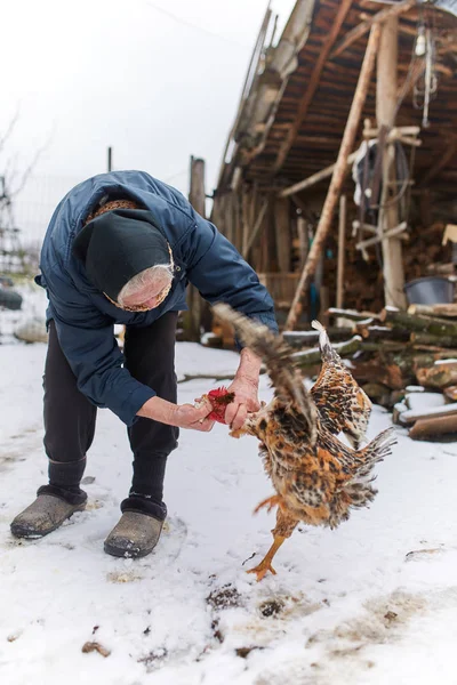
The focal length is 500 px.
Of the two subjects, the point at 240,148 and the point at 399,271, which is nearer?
the point at 399,271

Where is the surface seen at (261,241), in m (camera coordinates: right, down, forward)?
(0.61, -1.91, 9.43)

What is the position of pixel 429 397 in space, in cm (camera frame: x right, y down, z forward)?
(143, 40, 357)

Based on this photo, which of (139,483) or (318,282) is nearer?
(139,483)

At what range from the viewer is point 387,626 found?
60.2 inches

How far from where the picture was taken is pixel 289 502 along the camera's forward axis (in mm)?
1768

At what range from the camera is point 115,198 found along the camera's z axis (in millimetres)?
1739

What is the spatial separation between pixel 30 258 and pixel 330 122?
5473mm

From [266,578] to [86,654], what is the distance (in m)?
0.69

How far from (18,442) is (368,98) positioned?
7084 mm

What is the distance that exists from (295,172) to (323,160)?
617 mm

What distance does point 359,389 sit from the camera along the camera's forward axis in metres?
2.36

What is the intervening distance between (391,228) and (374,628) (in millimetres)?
5107

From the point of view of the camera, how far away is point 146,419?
216cm

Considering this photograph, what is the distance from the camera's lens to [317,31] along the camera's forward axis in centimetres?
639

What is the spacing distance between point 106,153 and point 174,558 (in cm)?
893

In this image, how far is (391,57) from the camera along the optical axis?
5.97m

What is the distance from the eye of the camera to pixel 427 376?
3.66 metres

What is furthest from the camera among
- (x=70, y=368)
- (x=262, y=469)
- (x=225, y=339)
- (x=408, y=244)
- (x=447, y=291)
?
(x=408, y=244)

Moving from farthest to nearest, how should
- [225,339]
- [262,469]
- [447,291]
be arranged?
1. [225,339]
2. [447,291]
3. [262,469]

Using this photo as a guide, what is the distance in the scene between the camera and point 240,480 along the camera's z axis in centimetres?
279

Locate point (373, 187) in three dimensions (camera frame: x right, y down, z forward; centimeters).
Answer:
(166, -178, 575)
